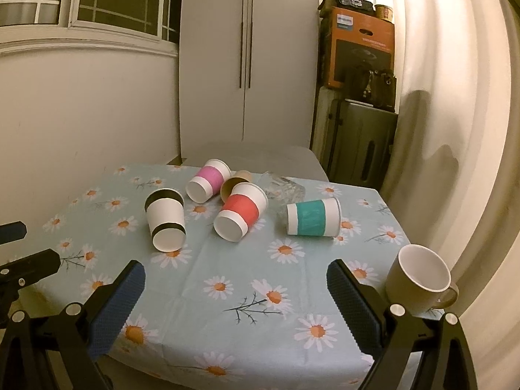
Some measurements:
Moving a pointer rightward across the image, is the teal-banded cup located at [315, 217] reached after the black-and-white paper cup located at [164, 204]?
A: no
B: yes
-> B
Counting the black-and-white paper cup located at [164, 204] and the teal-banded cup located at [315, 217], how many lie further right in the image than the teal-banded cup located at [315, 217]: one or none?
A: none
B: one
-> A
